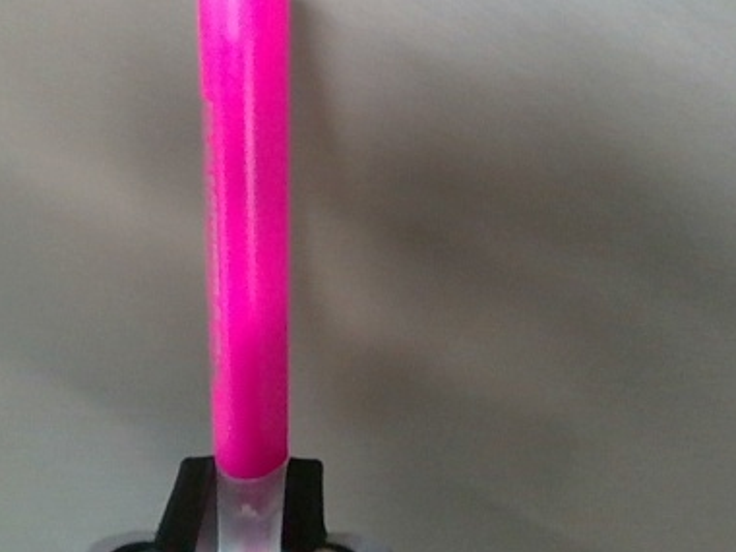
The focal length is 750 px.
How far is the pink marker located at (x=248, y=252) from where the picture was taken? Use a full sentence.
The depth at the pink marker located at (x=248, y=252) is 13.0 centimetres.

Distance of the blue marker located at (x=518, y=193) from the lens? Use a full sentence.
This photo doesn't show any blue marker.

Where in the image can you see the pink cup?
I'd need a view that shows the pink cup, and this one doesn't.

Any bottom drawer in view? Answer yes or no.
no

